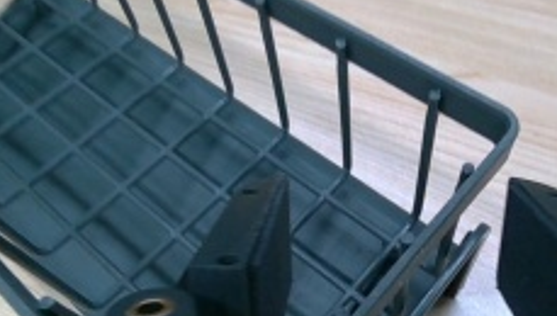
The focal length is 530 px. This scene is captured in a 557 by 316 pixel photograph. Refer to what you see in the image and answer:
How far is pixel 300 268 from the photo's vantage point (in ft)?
0.605

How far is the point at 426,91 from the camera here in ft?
0.386

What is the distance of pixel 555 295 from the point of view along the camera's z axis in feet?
0.252

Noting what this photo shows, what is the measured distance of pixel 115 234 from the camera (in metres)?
0.204

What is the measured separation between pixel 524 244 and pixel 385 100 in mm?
162

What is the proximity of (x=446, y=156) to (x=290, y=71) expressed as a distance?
0.089 metres

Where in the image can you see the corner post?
(473, 183)

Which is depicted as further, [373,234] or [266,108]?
[266,108]

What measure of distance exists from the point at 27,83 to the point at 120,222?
0.273ft

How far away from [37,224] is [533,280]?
0.611 ft

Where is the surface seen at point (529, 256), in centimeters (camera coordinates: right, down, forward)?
(4.4, 1.7, 8.7)

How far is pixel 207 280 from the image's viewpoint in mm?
76

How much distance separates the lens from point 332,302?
0.175 m

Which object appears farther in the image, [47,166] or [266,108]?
[266,108]

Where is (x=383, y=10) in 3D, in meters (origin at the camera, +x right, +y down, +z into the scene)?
(0.056, -0.078, 0.282)

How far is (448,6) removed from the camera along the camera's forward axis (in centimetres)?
27.7

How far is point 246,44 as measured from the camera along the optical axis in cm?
27.9
